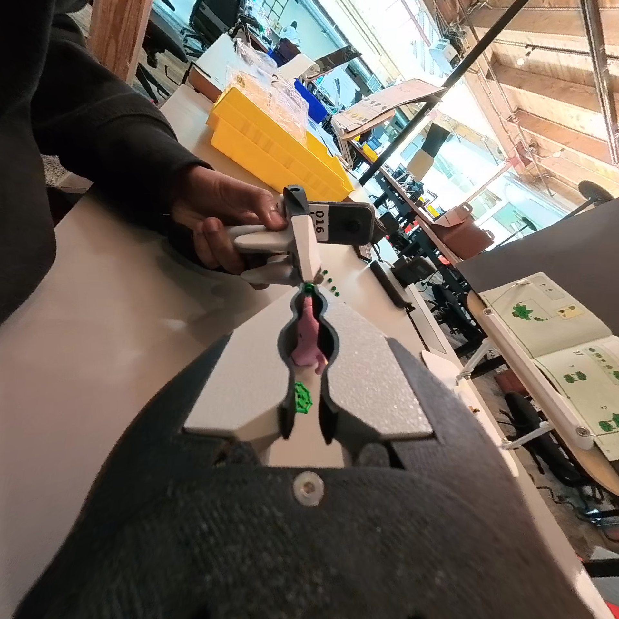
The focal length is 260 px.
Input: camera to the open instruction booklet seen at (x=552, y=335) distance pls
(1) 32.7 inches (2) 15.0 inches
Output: 2
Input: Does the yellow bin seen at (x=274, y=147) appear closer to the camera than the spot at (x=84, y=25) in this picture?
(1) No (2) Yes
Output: 2
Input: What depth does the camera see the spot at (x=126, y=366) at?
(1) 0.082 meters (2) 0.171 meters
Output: 2
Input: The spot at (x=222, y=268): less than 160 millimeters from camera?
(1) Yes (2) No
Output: 2
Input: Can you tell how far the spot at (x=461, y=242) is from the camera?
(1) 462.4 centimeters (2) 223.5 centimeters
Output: 2
